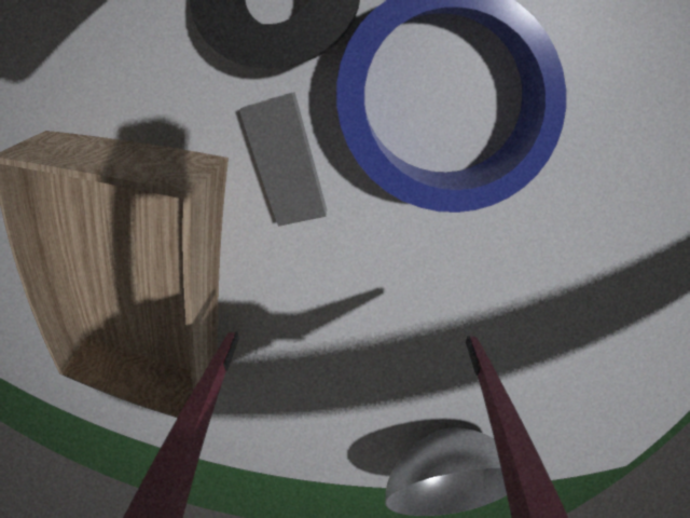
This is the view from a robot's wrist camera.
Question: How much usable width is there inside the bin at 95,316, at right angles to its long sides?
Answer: 4.7 in.

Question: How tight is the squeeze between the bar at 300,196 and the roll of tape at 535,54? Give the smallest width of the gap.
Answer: 0.7 in.

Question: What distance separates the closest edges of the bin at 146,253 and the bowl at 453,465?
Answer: 6.2 in.

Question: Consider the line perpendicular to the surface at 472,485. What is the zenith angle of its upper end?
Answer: 66°.

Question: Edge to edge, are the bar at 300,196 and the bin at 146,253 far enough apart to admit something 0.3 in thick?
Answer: Yes.

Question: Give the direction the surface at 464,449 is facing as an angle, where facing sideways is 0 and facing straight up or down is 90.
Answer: 18°.

